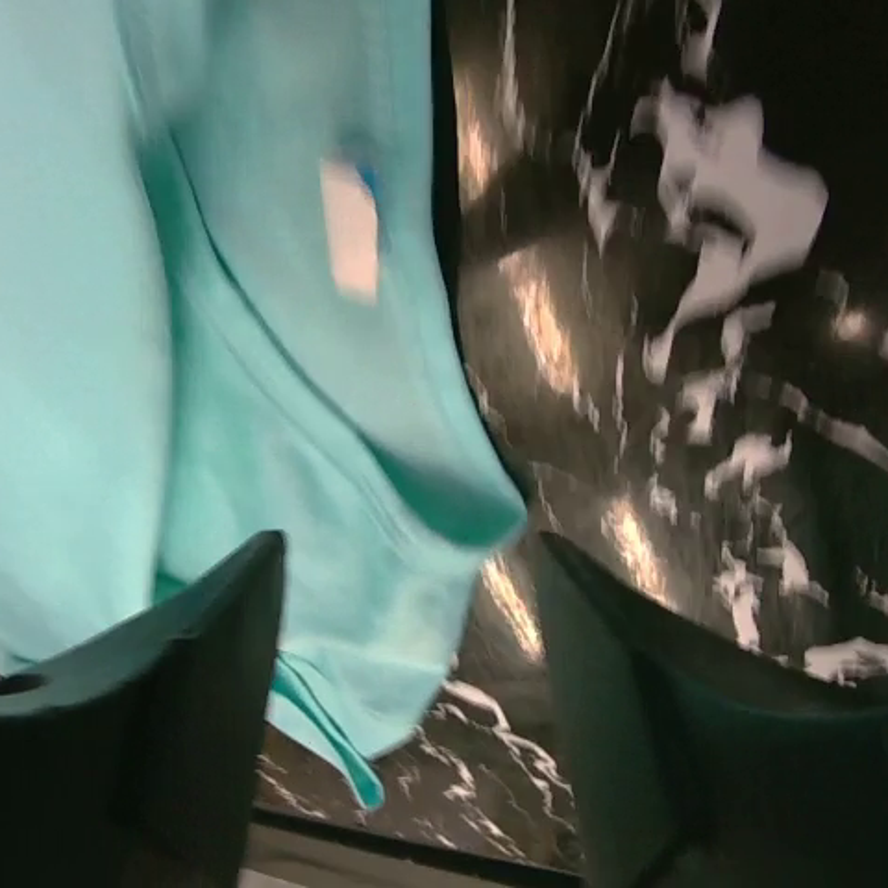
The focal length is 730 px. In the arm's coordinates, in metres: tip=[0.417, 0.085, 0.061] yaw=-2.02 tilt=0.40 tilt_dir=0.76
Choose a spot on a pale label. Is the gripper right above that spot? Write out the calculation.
Pale label: at (348, 226)
Where the gripper would land: (485, 399)
Error right in the picture ≈ -0.035 m
Error up in the picture ≈ 0.042 m
Picture right, in the arm's axes = (cos(yaw), sin(yaw)) = (cos(-2.02), sin(-2.02)) = (-0.434, -0.901)
Picture up, in the arm's axes = (-sin(yaw), cos(yaw)) = (0.901, -0.434)
Move = error right × picture right + error up × picture up = -0.035 × (-0.434, -0.901) + 0.042 × (0.901, -0.434) = (0.053, 0.013) m
New position = tip + move = (0.417, 0.085) + (0.053, 0.013) = (0.470, 0.098) m
Length of the move = √(0.053² + 0.013²) = 0.055 m
Lined up (within 0.02 m)? 0.055 ≥ 0.02, so no
